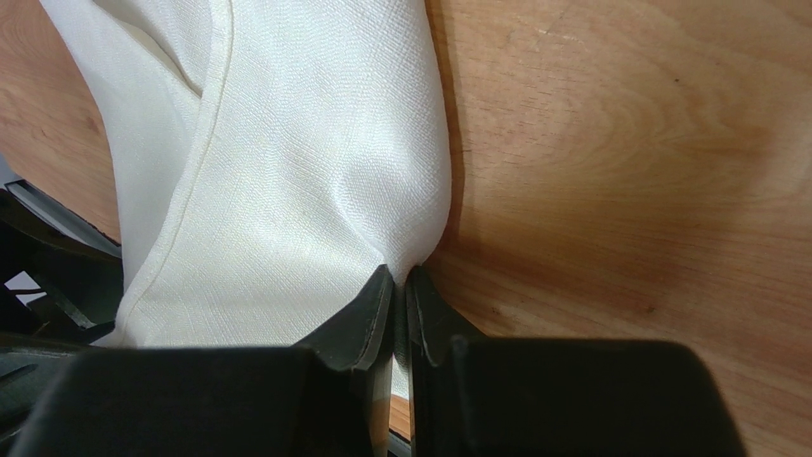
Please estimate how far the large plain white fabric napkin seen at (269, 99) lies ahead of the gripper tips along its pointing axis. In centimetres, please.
5.3 cm.
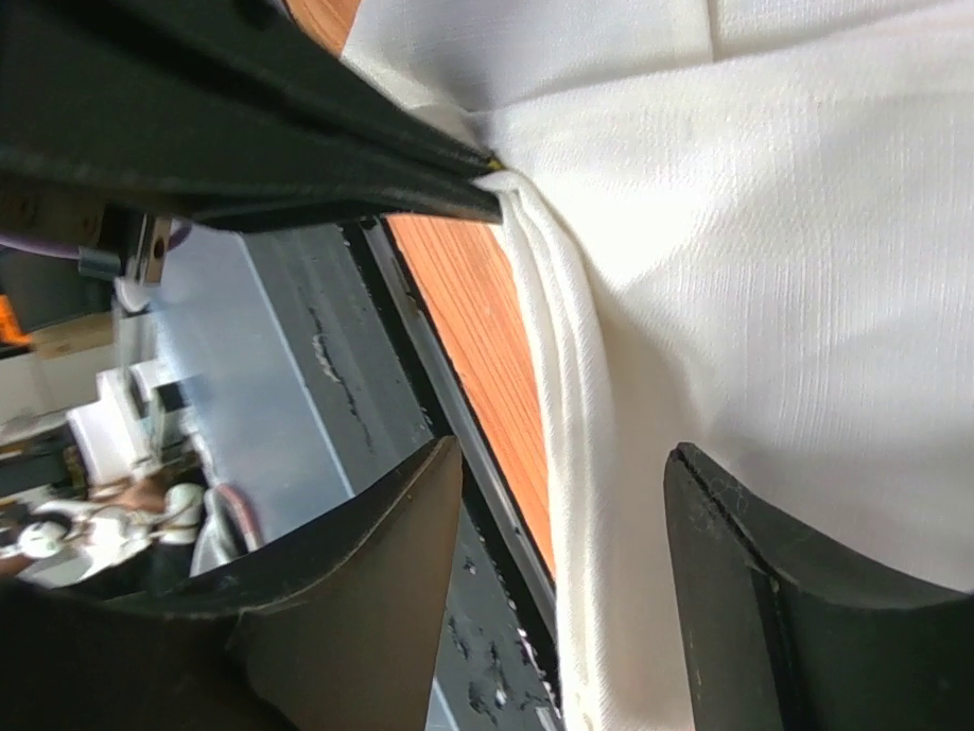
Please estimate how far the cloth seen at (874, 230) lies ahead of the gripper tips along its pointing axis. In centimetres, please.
1.8 cm.
